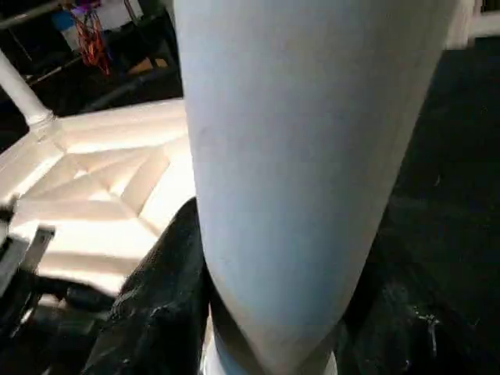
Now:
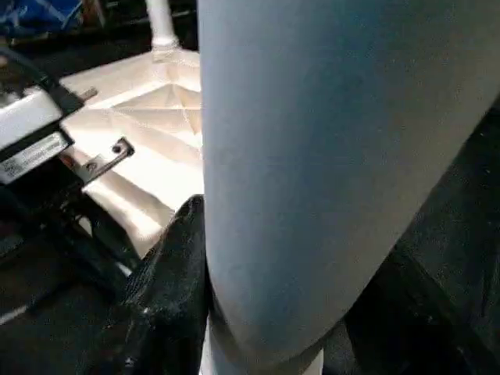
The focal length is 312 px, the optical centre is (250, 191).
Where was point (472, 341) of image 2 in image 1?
on the gripper
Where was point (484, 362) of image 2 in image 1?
on the gripper
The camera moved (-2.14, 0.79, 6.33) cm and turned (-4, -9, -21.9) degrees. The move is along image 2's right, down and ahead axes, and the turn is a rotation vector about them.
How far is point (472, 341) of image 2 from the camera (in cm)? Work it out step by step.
Match in image 1: it moves with the camera, so can't triangulate
Estimated depth ≈ 5.5 cm
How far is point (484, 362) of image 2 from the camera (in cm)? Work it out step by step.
Match in image 1: it moves with the camera, so can't triangulate
Estimated depth ≈ 5.3 cm
